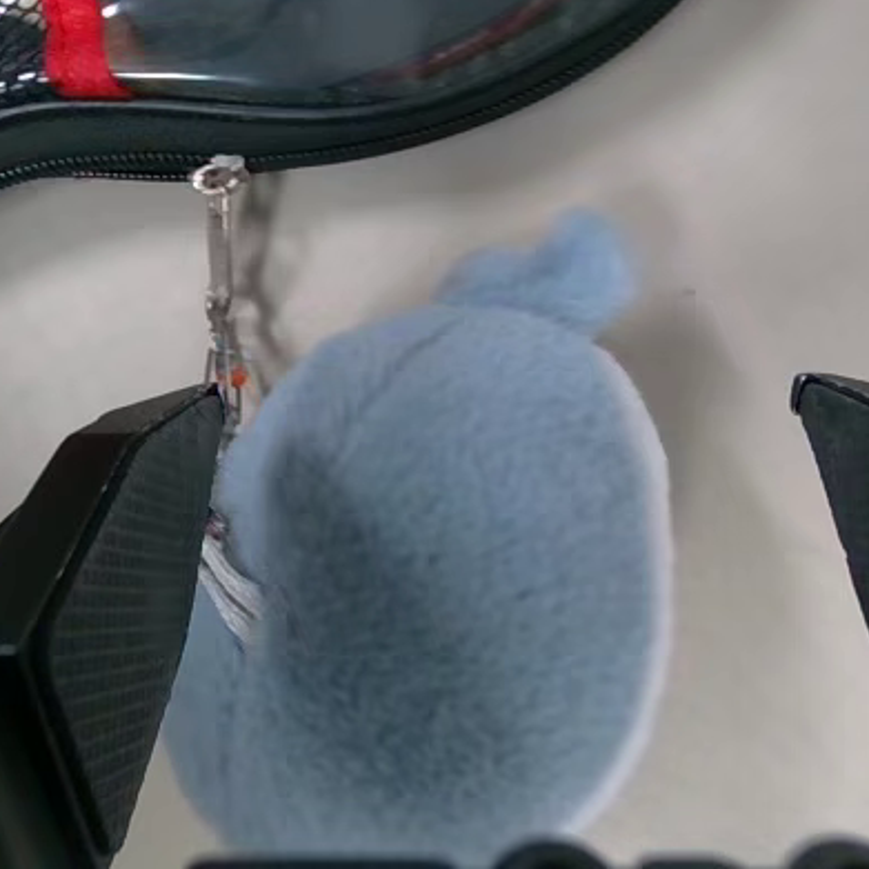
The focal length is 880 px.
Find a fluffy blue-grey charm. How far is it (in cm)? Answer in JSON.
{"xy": [436, 678], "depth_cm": 9.5}
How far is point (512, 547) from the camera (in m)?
0.10
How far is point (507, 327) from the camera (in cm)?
10.6
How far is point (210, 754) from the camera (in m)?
0.10
